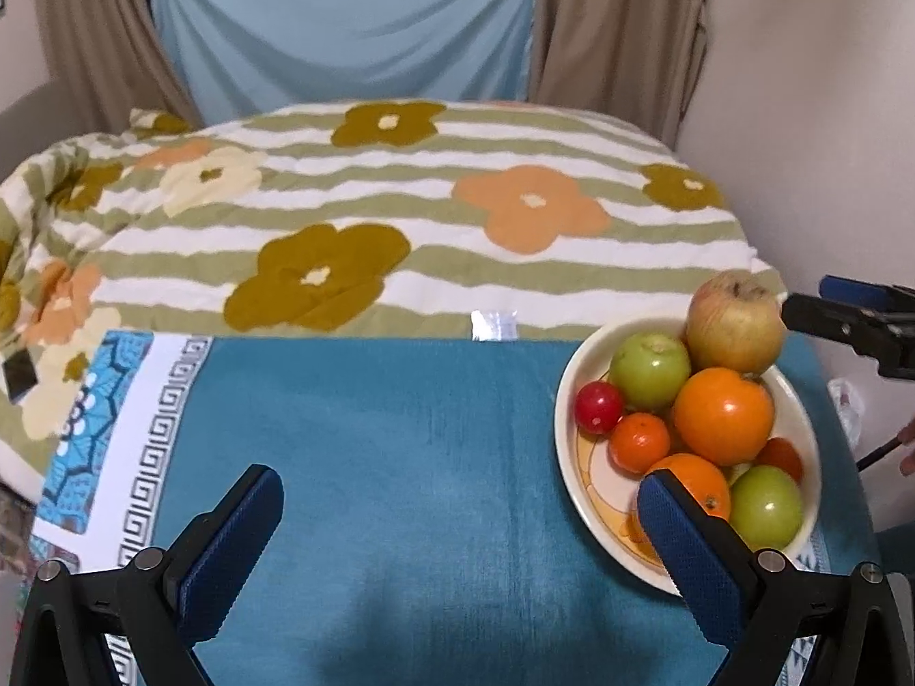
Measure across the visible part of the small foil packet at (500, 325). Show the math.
Actual size ≈ 6.1 cm
Endpoints: (472, 325), (516, 326)
Size in pixels = √((516 − 472)² + (326 − 325)²) = 44 px
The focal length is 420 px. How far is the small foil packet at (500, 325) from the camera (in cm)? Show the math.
Depth = focal length × actual size / size in pixels = 420 × 6.1 / 44 = 58.2 cm
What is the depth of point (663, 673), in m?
0.162
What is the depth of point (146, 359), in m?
0.277
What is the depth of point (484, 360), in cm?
29.8
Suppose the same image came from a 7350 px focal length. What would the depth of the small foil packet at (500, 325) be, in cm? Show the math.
Depth = focal length × actual size / size in pixels = 7350 × 6.1 / 44 = 1019.0 cm
